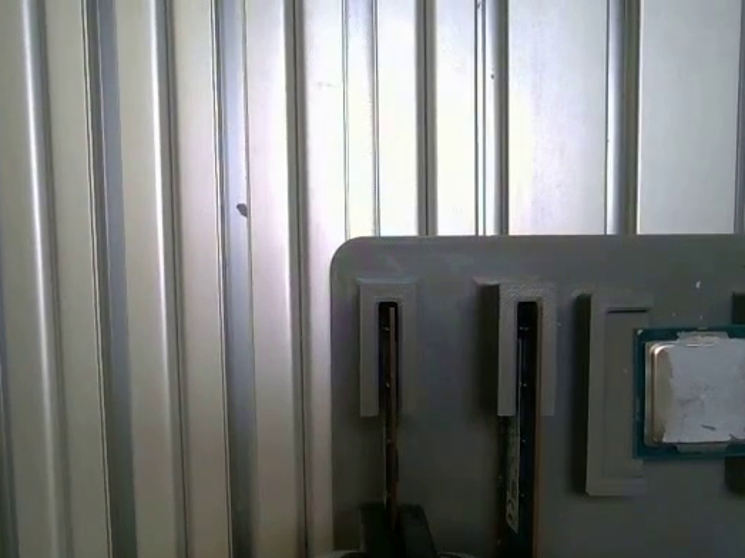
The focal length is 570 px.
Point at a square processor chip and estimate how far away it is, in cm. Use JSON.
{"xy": [701, 402], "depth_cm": 15.5}
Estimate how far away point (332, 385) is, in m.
0.172
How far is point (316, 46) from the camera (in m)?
0.170
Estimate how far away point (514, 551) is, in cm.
16.2
